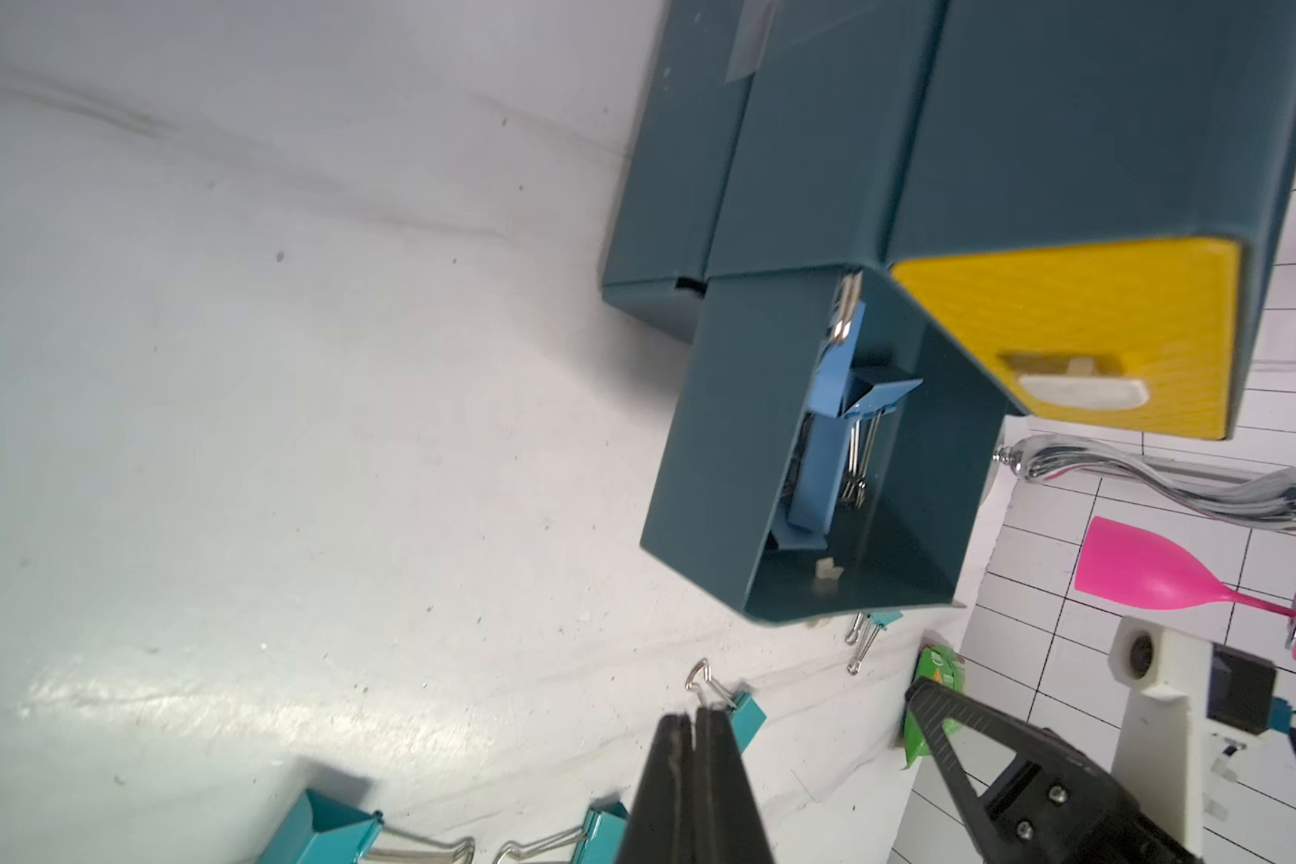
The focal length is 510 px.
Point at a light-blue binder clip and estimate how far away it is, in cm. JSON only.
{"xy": [318, 852], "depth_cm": 19.2}
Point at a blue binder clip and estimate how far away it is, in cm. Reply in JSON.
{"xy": [865, 633], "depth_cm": 52.5}
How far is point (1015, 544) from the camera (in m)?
0.844
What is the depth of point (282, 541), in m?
0.186
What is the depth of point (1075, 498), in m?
0.819
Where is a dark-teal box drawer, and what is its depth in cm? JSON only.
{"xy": [901, 541], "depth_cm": 30.5}
